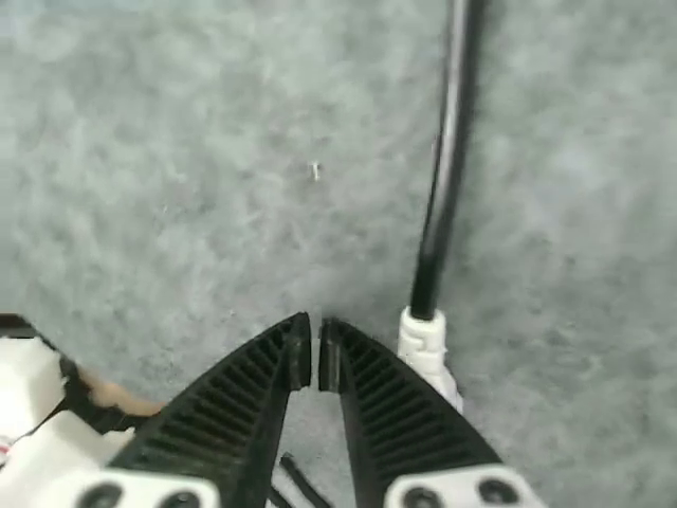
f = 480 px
Can you tell how far pixel (x=557, y=439) is from the camera? No need to be exact.
Answer:
Somewhere near 126 millimetres.
Can you tell how far pixel (x=154, y=168) is from the camera? No need to be exact.
Answer:
Somewhere near 110 millimetres.
Can you tell how far pixel (x=570, y=79) is from the camera? No need to be exact.
Answer:
Somewhere near 80 millimetres.
Can you tell how far pixel (x=523, y=313) is from the camera? No need to be exact.
Answer:
Somewhere near 107 millimetres.
Can you tell how far pixel (x=554, y=184) is from the camera? No need to be exact.
Answer:
Somewhere near 90 millimetres.
Can you tell how far pixel (x=439, y=54) is from the camera? No need to be exact.
Answer:
Somewhere near 83 millimetres.
Say the depth of pixel (x=527, y=307). No need to be exact.
Answer:
Estimated at 106 millimetres.
